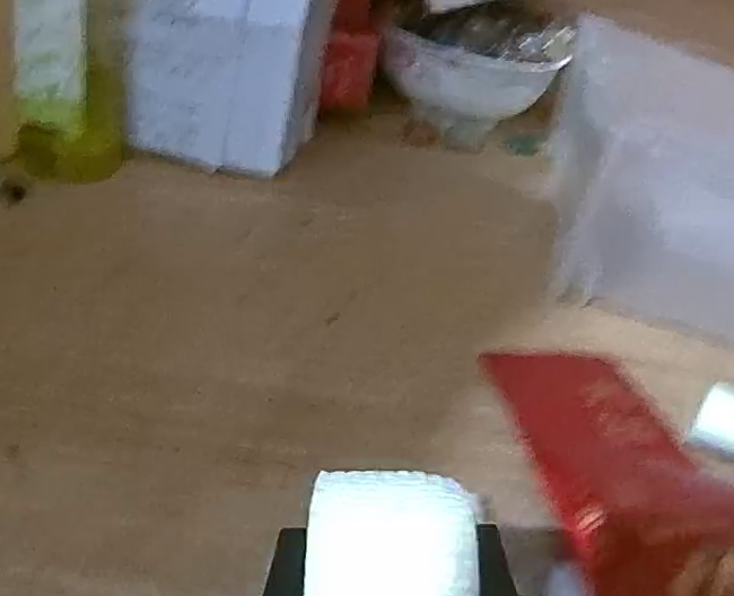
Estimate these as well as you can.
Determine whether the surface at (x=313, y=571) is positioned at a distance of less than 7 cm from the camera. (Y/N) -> N
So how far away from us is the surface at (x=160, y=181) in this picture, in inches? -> 11.5 in
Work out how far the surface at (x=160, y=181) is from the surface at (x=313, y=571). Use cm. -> 23.4 cm
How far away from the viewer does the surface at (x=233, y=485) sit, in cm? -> 18.0 cm
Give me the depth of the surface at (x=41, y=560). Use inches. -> 6.0 in
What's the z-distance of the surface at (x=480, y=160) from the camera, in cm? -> 35.4 cm
